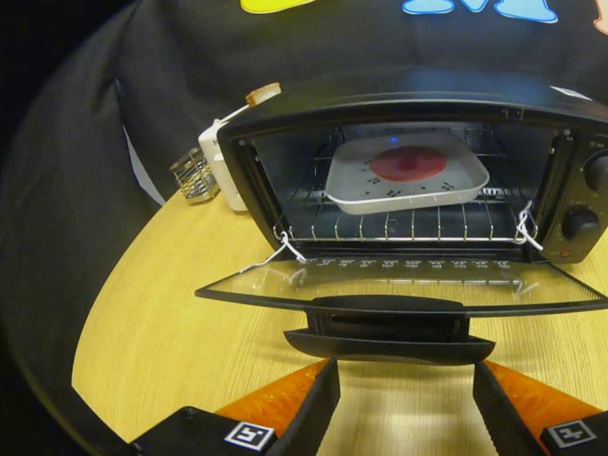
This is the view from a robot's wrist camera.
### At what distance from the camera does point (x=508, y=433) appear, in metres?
The camera is 0.053 metres from point (x=508, y=433).

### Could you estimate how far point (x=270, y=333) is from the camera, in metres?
Somewhere near 0.233 metres.

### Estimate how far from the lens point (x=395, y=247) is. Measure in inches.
Point (x=395, y=247) sits about 9.0 inches away.

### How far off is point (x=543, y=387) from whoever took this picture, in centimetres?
6.6 centimetres from the camera.

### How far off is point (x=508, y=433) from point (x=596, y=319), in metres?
About 0.198 metres, straight-line.

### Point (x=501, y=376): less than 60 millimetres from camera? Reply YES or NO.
NO.

